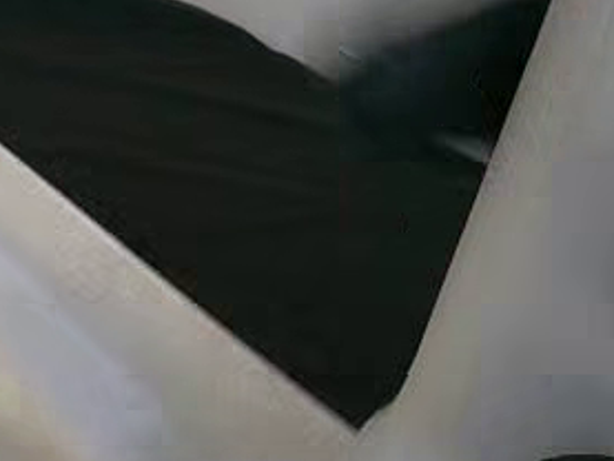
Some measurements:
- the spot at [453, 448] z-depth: 11.4 centimetres
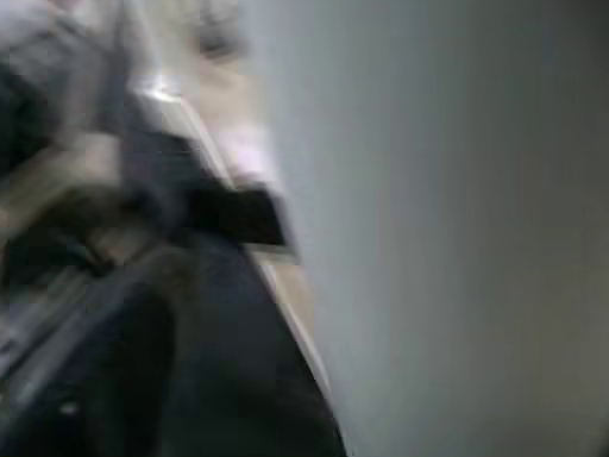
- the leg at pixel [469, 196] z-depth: 4.6 centimetres
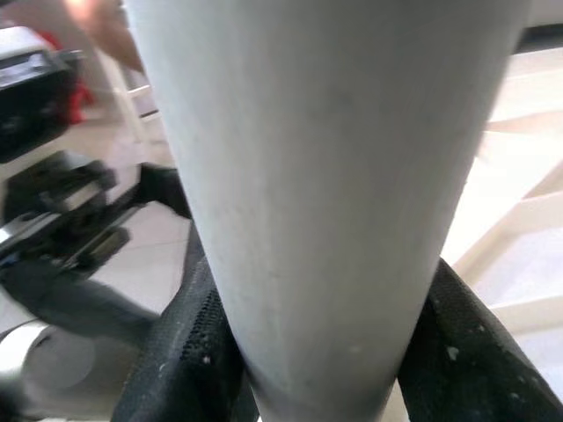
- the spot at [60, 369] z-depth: 25.5 centimetres
